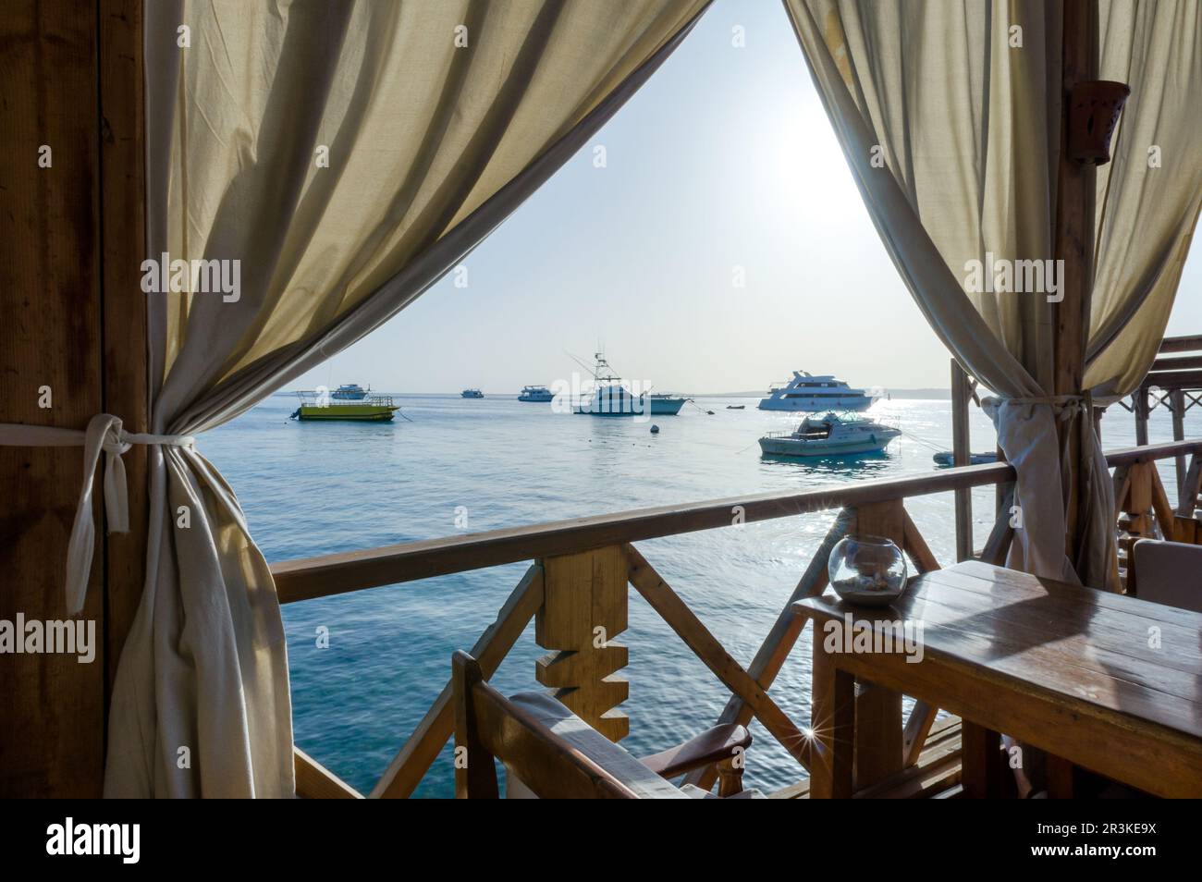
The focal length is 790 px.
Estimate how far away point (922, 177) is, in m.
3.012
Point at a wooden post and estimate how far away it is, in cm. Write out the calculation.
Position in the image: (874, 696)
Opposite edges: (874, 782), (884, 504)
Size in the image = √((884 - 874)² + (782 - 504)²) = 278 px
True size ≈ 93.3 cm
Distance = focal length × true size / size in the image = 790 × 93.3 / 278 = 265.1 cm
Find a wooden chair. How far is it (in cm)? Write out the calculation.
Position in the image: (571, 750)
Opposite edges: (456, 730), (761, 796)
Size in the image = √((761 - 456)² + (796 - 730)²) = 312 px
True size ≈ 60.2 cm
Distance = focal length × true size / size in the image = 790 × 60.2 / 312 = 152.4 cm
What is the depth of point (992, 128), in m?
3.088
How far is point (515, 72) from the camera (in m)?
2.226
